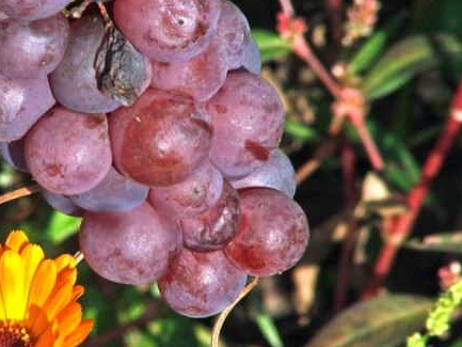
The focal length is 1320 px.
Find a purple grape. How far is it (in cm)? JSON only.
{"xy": [244, 123], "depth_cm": 20.6}
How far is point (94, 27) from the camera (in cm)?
19.8
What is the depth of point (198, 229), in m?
0.212
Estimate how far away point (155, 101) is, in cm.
20.1
